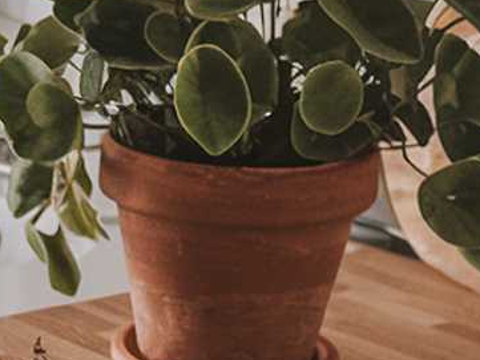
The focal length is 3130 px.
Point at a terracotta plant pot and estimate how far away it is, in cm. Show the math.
Position in the image: (232, 257)
Edges: (129, 269), (345, 245)
Apparent size = √((345 − 129)² + (269 − 245)²) = 217 px
Physical size ≈ 13.9 cm
Depth = focal length × physical size ÷ apparent size = 3130 × 13.9 ÷ 217 = 200.5 cm
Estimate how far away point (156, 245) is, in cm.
202.5
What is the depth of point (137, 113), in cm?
201.7
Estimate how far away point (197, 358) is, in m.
2.042
